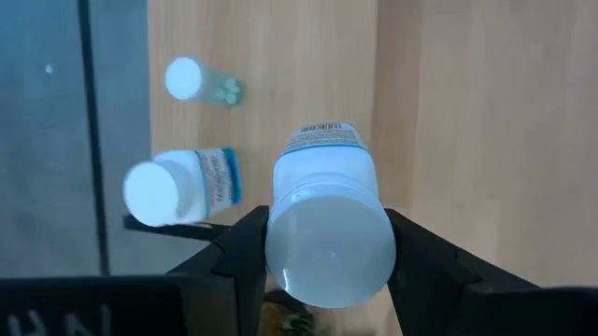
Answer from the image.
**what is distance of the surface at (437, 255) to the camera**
7.0 cm.

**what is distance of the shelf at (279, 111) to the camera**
23.7 cm.

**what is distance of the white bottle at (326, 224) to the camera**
8.4 cm.

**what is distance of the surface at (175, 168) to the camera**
18.2 cm.

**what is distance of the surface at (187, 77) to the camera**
18.6 cm.

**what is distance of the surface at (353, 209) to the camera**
8.3 cm.

